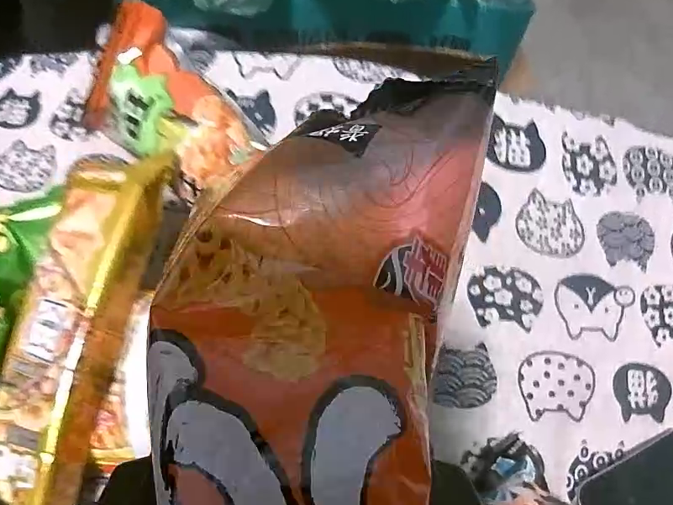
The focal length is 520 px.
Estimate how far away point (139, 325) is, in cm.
19.7
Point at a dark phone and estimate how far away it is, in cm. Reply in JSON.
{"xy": [653, 497], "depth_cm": 18.8}
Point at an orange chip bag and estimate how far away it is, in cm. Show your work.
Location: (302, 291)
Opposite edges: (149, 400), (427, 415)
Apparent size = √((427 - 149)² + (415 - 400)²) = 278 px
Physical size ≈ 4.6 cm
Depth = focal length · physical size / apparent size = 520 · 4.6 / 278 = 8.6 cm
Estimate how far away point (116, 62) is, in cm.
23.4
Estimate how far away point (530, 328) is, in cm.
23.9
